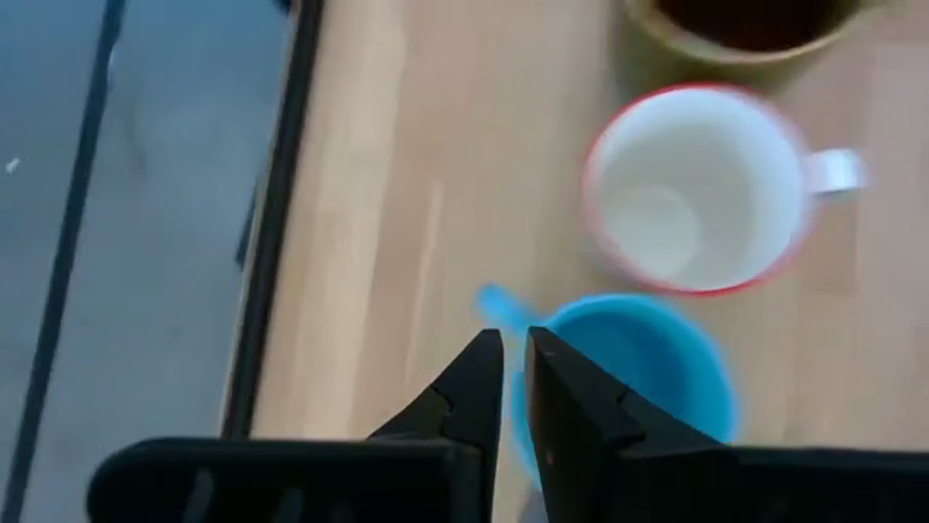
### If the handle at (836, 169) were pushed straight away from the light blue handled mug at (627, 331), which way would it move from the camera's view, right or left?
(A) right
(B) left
(A)

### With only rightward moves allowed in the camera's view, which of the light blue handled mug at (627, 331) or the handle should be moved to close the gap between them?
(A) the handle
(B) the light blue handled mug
(B)

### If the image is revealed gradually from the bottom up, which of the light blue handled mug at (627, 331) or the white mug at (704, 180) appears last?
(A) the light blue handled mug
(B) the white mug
(B)

